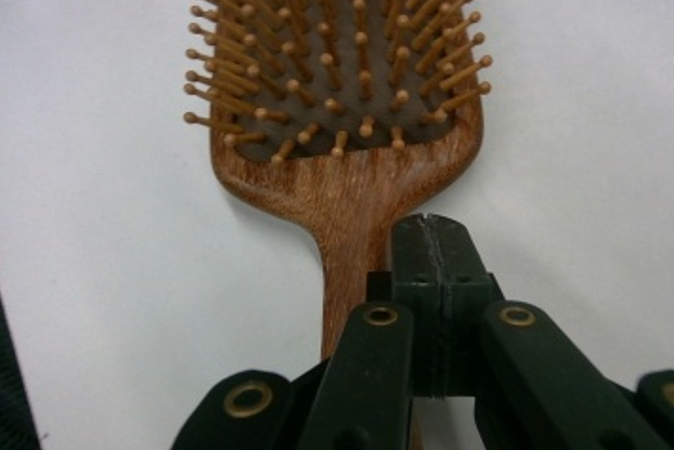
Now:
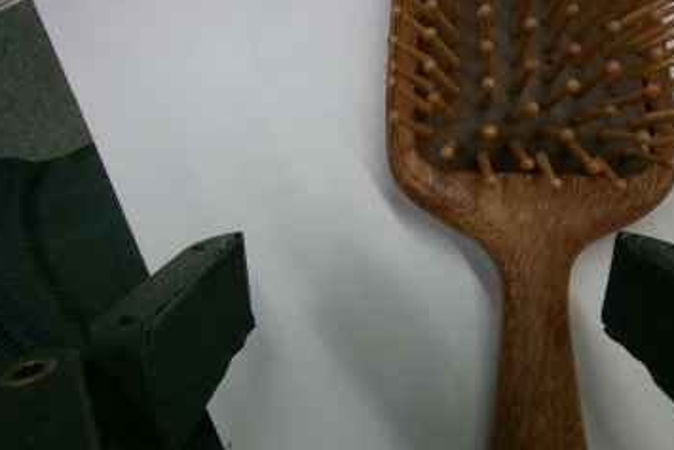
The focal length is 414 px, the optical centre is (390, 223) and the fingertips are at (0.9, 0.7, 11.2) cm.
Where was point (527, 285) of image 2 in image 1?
[339, 256]
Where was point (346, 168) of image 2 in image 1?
[189, 167]
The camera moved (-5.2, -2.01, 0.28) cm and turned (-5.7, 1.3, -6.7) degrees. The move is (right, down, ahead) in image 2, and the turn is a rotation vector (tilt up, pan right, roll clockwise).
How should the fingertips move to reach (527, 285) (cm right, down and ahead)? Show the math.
Match in image 1: (339, 256)
Lens distortion: small
With the camera's turn undone = (339, 256) rotated by (5.7, -1.3, 6.7) degrees = (328, 208)
Disparity in x = 328 − 527 = -199 px
Pixels from centre = 328 − 390 = -62 px
Depth = (focal length × move right − pixels from centre × move ahead) / disparity = (414 × (-5.2) − (-62) × 0.28) / (-199) = (-2152.8 − (-17.36)) / (-199) = -2135.44 / (-199) = 10.7 cm
Right of the camera = (x − centre x) × depth / focal length = (527 − 390) × 10.7 / 414 = 3.5 cm
Down from the camera = (y − centre y) × depth / focal length = (285 − 223) × 10.7 / 414 = 1.6 cm
Offset = (right, down, depth) − fingertips = (3.5, 1.6, 10.7) − (0.9, 0.7, 11.2) = (2.6, 0.9, -0.5) cm
Between the fingers? maybe
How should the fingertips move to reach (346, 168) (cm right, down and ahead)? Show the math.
Match in image 1: (189, 167)
Lens distortion: small
With the camera's turn undone = (189, 167) rotated by (5.7, -1.3, 6.7) degrees = (183, 99)
Disparity in x = 183 − 346 = -163 px
Pixels from centre = 183 − 390 = -207 px
Depth = (focal length × move right − pixels from centre × move ahead) / disparity = (414 × (-5.2) − (-207) × 0.28) / (-163) = (-2152.8 − (-57.96)) / (-163) = -2094.84 / (-163) = 12.9 cm
Right of the camera = (x − centre x) × depth / focal length = (346 − 390) × 12.9 / 414 = -1.4 cm
Down from the camera = (y − centre y) × depth / focal length = (168 − 223) × 12.9 / 414 = -1.7 cm
Offset = (right, down, depth) − fingertips = (-1.4, -1.7, 12.9) − (0.9, 0.7, 11.2) = (-2.3, -2.4, 1.7) cm
Between the fingers? no
